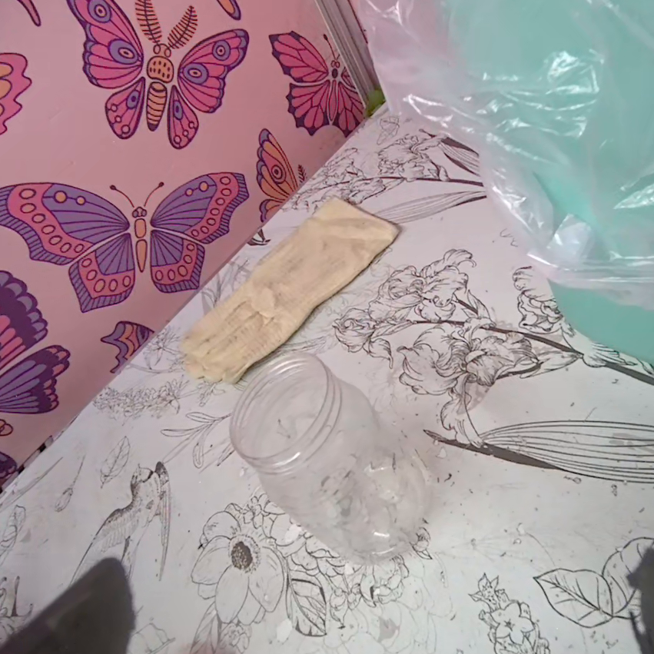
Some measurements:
- Tell me the actual length of the jar at (336,466).
Options: 23 centimetres | 14 centimetres
- 14 centimetres
